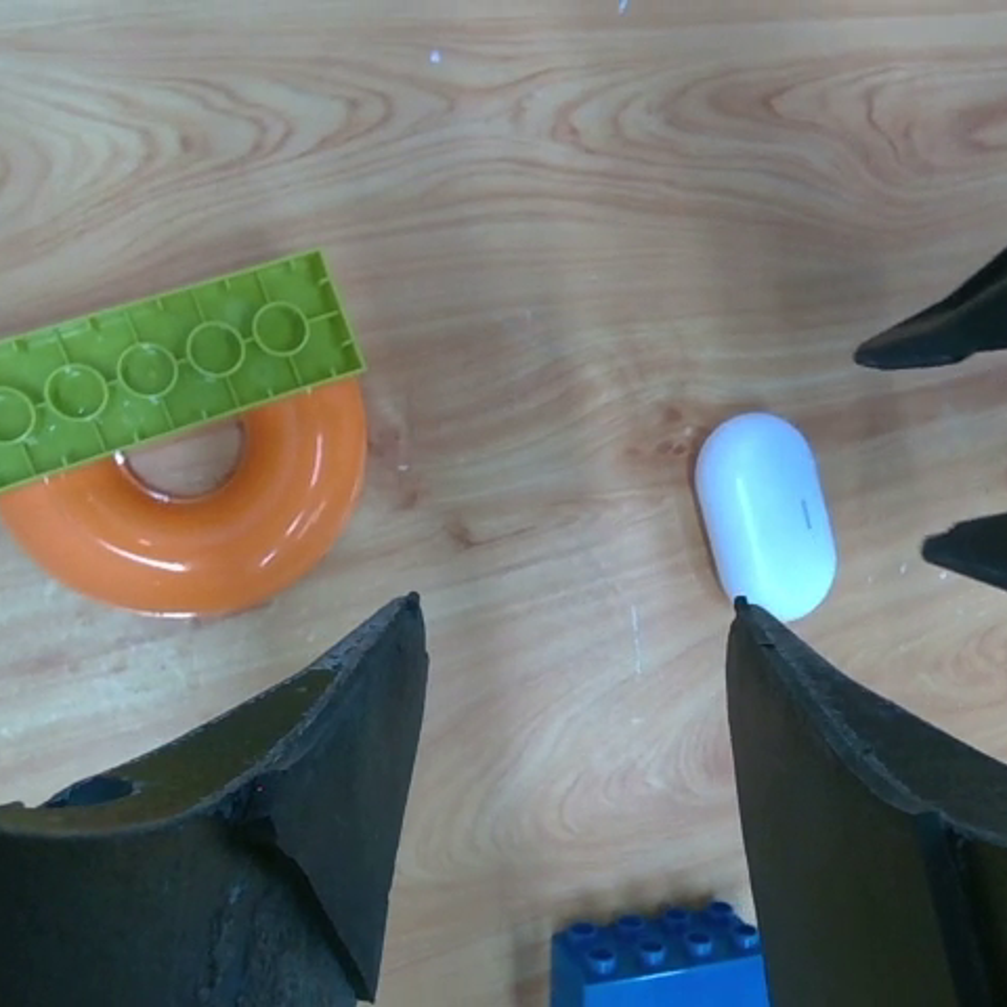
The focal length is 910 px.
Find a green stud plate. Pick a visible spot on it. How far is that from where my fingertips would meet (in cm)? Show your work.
Where the fingertips would meet: pixel (576, 618), depth ≈ 14.9 cm
Green stud plate: pixel (114, 378), depth ≈ 21.3 cm
Ahead = object depth - fingertip depth = 21.3 - 14.9 = 6.4 cm
Right of the fingertips ≈ -11.0 cm
Down from the fingertips ≈ -4.9 cm
Total distance = √(ahead² + right² + down²) = √(6.4² + (-11.0)² + (-4.9)²) = 13.6 cm
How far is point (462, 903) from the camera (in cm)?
27.7
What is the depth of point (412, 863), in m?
0.27
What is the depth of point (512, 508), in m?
0.28
